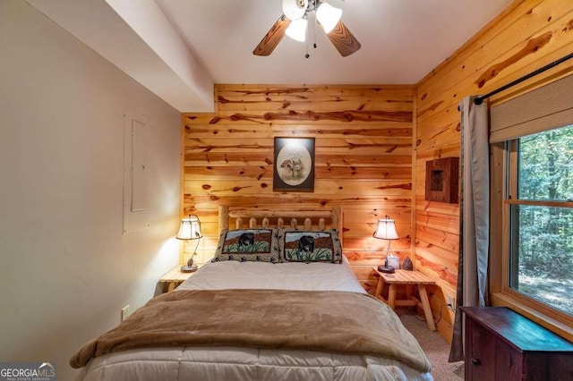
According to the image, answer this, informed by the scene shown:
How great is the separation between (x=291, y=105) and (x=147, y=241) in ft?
7.17

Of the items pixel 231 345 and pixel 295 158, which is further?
pixel 295 158

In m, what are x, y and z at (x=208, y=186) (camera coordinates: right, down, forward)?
(-0.98, -0.05, 3.14)

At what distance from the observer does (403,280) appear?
2.52 metres

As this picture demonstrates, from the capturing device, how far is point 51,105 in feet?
4.79

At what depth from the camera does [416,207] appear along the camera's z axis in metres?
3.00

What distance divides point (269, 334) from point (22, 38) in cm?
196

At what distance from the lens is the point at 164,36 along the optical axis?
1.83 meters

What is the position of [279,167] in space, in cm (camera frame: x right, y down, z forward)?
(-8, -28, 308)

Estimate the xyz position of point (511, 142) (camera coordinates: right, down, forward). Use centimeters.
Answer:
(157, -33, 175)

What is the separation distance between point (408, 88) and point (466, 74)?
936 millimetres

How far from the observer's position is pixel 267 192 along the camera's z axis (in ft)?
10.2

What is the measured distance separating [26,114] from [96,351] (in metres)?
1.25

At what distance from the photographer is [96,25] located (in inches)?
57.3

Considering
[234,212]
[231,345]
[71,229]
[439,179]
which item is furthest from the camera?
[234,212]

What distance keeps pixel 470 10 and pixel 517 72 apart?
0.56m

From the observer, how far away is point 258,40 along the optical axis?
216 centimetres

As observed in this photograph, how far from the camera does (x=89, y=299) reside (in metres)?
1.73

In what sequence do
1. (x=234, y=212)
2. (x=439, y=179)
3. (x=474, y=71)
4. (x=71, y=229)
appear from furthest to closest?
(x=234, y=212) → (x=439, y=179) → (x=474, y=71) → (x=71, y=229)

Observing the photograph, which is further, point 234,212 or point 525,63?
point 234,212

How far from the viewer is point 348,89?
3.07 meters

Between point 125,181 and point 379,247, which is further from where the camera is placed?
point 379,247

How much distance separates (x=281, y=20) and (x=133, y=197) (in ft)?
6.07
